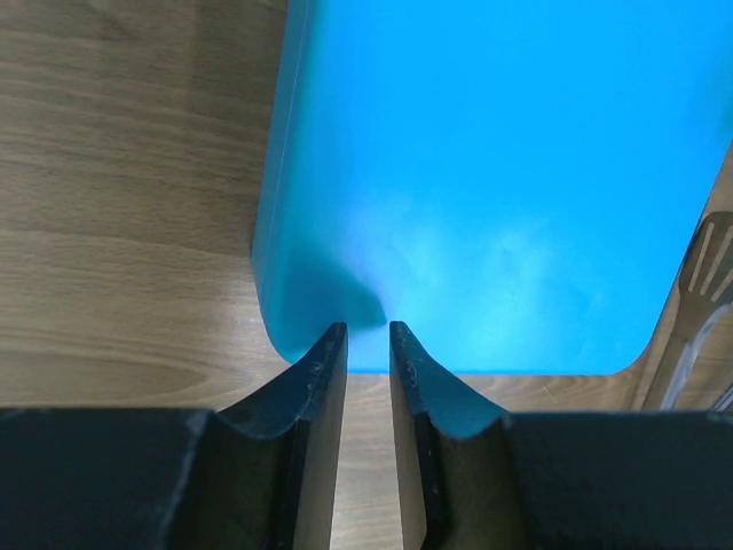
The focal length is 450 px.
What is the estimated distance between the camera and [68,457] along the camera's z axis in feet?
0.105

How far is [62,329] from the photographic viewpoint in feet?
0.632

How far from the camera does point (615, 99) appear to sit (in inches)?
6.31

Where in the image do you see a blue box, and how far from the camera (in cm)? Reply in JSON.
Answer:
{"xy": [493, 185], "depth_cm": 15.4}

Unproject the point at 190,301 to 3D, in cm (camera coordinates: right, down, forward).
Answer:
(-8.2, 1.3, 20.6)

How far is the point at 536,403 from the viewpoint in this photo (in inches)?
11.68

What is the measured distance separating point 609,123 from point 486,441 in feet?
0.525

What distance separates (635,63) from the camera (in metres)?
0.158

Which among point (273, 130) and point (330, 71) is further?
point (273, 130)

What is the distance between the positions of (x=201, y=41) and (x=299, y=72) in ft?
0.250

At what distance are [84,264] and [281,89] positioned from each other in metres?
0.110

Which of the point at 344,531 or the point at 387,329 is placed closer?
the point at 387,329

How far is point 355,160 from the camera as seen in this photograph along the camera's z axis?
0.440 feet

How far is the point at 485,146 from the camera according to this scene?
5.83 inches

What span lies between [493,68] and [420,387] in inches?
4.11

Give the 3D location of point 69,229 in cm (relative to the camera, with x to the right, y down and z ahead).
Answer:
(-12.2, -1.8, 18.2)

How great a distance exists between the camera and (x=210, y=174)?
0.629 ft

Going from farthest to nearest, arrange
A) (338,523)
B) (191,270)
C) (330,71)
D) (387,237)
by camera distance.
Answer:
1. (338,523)
2. (191,270)
3. (387,237)
4. (330,71)
